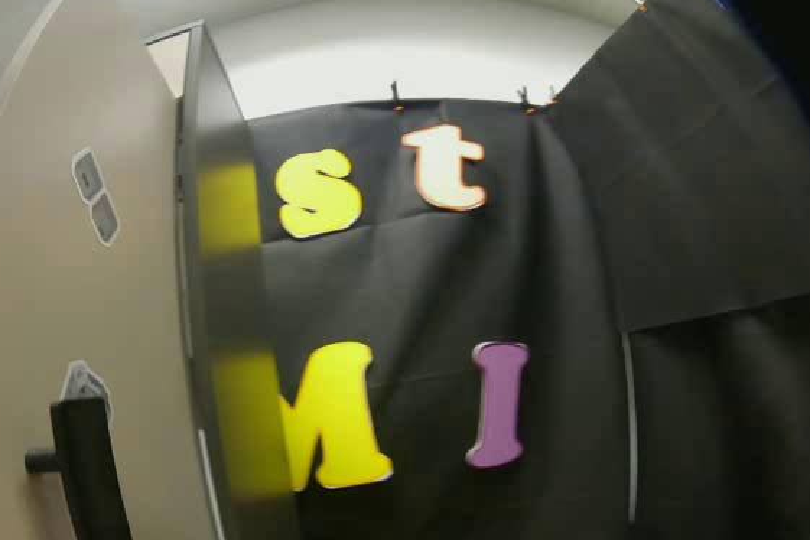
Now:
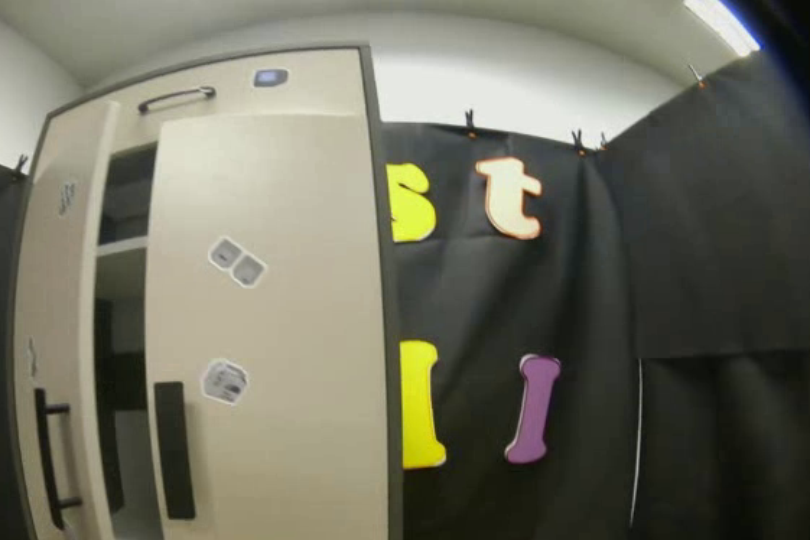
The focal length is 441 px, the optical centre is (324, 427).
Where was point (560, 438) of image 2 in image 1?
[537, 433]
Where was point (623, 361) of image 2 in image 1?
[603, 338]
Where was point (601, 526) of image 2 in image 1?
[597, 530]
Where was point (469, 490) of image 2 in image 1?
[429, 503]
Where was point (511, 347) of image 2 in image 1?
[464, 336]
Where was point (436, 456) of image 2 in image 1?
[380, 470]
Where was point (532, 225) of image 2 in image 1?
[474, 195]
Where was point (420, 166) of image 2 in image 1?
[341, 150]
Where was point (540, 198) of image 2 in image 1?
[483, 164]
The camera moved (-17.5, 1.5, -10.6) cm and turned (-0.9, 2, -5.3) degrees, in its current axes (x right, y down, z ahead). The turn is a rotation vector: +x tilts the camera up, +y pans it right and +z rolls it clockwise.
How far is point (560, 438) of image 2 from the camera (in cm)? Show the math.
Same point in image 1: (537, 433)
Lens distortion: too large to triangulate
Depth by eye ≈ 101.0 cm
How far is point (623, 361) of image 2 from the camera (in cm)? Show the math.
Same point in image 1: (603, 338)
Lens distortion: too large to triangulate
Depth by eye ≈ 96.3 cm
